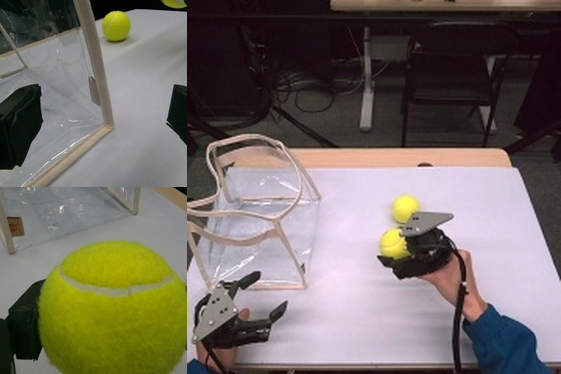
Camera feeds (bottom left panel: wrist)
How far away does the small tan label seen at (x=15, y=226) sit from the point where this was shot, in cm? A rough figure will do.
Measured from the camera, the small tan label seen at (x=15, y=226) is 23 cm away.
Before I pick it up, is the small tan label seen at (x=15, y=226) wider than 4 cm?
No.
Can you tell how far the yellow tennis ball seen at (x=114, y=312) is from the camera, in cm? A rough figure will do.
Measured from the camera, the yellow tennis ball seen at (x=114, y=312) is 5 cm away.
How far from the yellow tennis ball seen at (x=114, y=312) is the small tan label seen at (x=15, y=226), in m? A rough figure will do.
Taking depth into account, the small tan label seen at (x=15, y=226) and the yellow tennis ball seen at (x=114, y=312) are 0.22 m apart.
